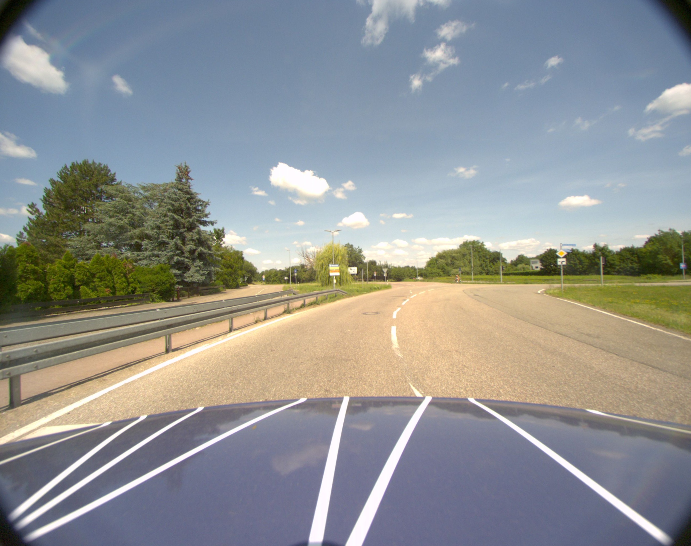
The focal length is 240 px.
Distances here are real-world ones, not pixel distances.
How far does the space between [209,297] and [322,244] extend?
29627mm

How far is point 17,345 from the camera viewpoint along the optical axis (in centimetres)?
398

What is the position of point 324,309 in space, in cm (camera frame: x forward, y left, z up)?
(1316, 122, -180)

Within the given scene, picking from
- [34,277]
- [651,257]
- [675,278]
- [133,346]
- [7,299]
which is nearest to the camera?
[133,346]

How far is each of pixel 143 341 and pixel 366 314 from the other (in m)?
7.98

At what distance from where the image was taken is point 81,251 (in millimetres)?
27950

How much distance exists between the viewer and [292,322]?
9084 millimetres

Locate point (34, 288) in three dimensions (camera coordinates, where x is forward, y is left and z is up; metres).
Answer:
(10.08, 12.97, -0.52)

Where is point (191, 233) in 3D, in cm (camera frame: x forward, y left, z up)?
(2549, 1629, 444)

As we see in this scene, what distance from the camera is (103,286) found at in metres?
13.0

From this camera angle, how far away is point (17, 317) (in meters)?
9.25

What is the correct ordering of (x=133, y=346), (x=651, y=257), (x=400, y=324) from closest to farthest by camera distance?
(x=133, y=346) → (x=400, y=324) → (x=651, y=257)

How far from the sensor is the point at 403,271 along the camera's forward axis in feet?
228

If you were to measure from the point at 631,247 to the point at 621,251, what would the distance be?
102 inches

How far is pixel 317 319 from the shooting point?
9.81 m

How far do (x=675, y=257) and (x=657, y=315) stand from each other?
62.3 meters

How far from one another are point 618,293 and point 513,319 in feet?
54.5

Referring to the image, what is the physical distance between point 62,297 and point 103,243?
82.8ft

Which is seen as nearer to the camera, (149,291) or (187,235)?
(149,291)

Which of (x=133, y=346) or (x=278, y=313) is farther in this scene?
(x=278, y=313)

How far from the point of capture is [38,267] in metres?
10.3

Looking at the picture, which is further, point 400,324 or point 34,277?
point 34,277

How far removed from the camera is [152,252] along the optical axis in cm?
2536
